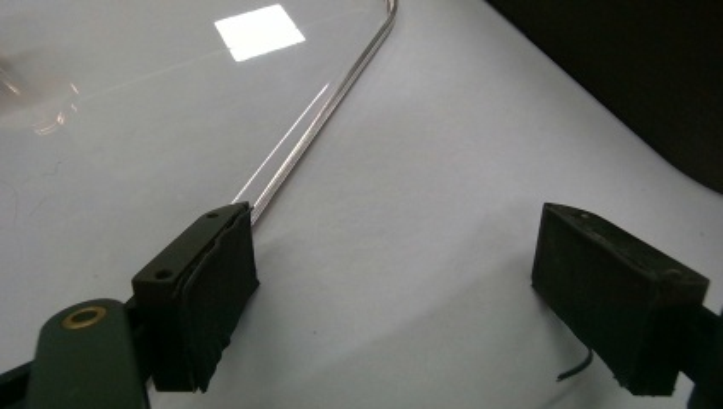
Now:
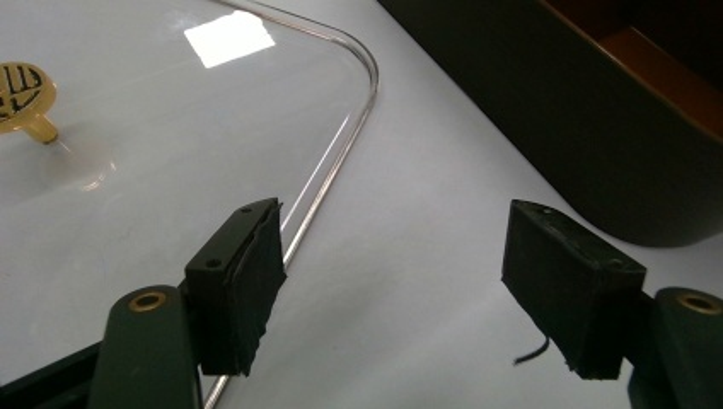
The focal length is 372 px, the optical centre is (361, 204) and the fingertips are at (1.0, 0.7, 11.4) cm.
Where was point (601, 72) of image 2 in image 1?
out of view
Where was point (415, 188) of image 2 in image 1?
[438, 129]
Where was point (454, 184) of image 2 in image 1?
[491, 126]
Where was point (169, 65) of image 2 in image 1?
out of view
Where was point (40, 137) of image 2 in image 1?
out of view
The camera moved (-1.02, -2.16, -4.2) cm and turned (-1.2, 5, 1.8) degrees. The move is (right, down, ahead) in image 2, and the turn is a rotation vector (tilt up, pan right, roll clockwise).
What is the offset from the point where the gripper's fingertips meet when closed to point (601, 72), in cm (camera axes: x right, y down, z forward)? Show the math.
Match in image 1: out of view, so can't triangulate
Depth by eye ≈ 12.9 cm
Right of the camera = (x - centre x) · depth / focal length = (601 - 361) · 12.9 / 372 = 8.3 cm
Down from the camera = (y - centre y) · depth / focal length = (72 - 204) · 12.9 / 372 = -4.6 cm
Offset = (right, down, depth) - fingertips = (8.3, -4.6, 12.9) - (1.0, 0.7, 11.4) = (7.3, -5.3, 1.5) cm
Between the fingers? no
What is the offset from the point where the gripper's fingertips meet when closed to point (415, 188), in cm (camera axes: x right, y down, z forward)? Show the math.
Match in image 1: (438, 129)
Lens distortion: small
With the camera's turn undone = (438, 129) rotated by (1.2, -5, -1.8) degrees = (402, 120)
Shift in y = 120 - 188 = -68 px
Pixels from centre = 120 - 204 = -84 px
Depth = (focal length · move down - pixels from centre · move ahead) / shift = (372 · (-2.16) - (-84) · (-4.2)) / (-68) = (-803.52 - 352.8) / (-68) = -1156.32 / (-68) = 17.0 cm
Right of the camera = (x - centre x) · depth / focal length = (415 - 361) · 17.0 / 372 = 2.5 cm
Down from the camera = (y - centre y) · depth / focal length = (188 - 204) · 17.0 / 372 = -0.7 cm
Offset = (right, down, depth) - fingertips = (2.5, -0.7, 17.0) - (1.0, 0.7, 11.4) = (1.5, -1.4, 5.6) cm
Between the fingers? no
